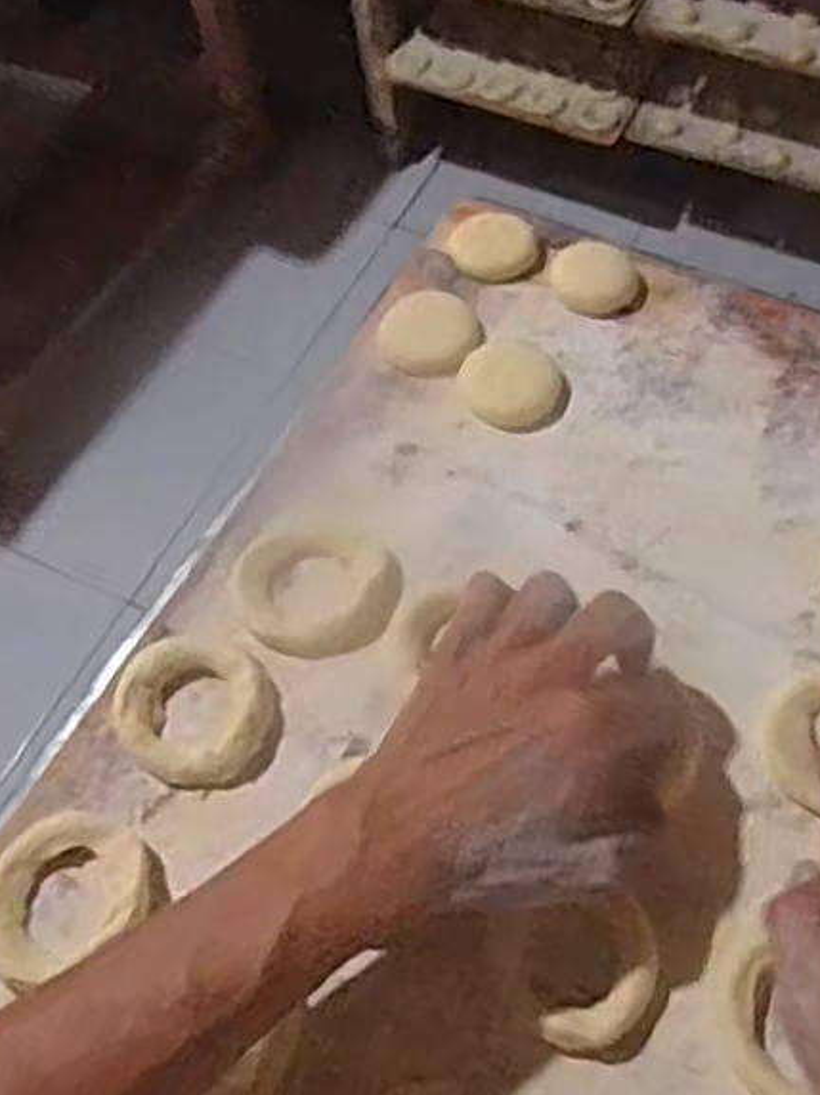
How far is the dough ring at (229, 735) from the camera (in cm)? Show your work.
Endpoints: (110, 714), (282, 714)
True size: about 7.1 cm
Size in the image = 282 - 110 = 172 px
Focal length: about 1070 px
Distance = focal length * true size / size in the image = 1070 * 7.1 / 172 = 44.2 cm
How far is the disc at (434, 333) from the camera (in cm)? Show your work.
Endpoints: (373, 334), (482, 334)
True size: about 5.6 cm
Size in the image = 482 - 373 = 109 px
Distance = focal length * true size / size in the image = 1070 * 5.6 / 109 = 55.0 cm
